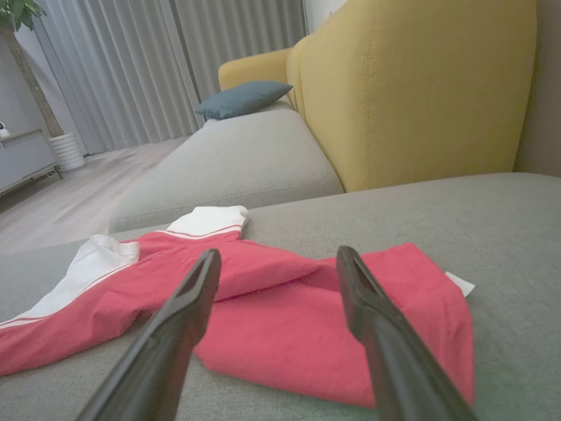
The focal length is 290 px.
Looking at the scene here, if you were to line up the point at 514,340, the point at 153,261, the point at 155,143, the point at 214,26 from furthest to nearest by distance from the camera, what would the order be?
the point at 155,143 > the point at 214,26 > the point at 153,261 > the point at 514,340

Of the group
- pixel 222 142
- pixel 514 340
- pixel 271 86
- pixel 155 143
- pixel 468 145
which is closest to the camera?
pixel 514 340

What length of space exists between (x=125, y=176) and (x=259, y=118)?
5.170 feet

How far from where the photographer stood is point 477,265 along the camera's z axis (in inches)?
9.80

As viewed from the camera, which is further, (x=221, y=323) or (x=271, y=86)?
(x=271, y=86)

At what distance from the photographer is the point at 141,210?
645 millimetres

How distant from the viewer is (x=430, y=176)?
1.818ft

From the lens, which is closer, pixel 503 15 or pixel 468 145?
pixel 503 15

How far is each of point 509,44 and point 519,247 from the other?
384 millimetres

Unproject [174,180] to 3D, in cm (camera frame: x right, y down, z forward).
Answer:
(-26.3, -7.4, 71.4)

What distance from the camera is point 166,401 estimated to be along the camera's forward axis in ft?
0.187

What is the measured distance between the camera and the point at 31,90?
2875 millimetres

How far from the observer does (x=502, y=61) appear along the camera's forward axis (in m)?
0.473

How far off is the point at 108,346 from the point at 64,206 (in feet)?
7.268

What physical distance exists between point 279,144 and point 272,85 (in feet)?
3.501

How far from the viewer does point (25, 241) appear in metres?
1.520

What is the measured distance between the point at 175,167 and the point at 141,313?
64.8 cm

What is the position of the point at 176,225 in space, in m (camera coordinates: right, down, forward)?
(-0.152, 0.022, 0.415)

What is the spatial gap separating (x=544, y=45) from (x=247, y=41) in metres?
3.466

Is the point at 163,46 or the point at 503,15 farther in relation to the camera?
the point at 163,46

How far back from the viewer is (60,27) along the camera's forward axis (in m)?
3.253

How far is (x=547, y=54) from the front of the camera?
475 mm

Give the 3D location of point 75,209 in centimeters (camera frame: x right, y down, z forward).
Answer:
(-136.2, -1.1, 186.4)
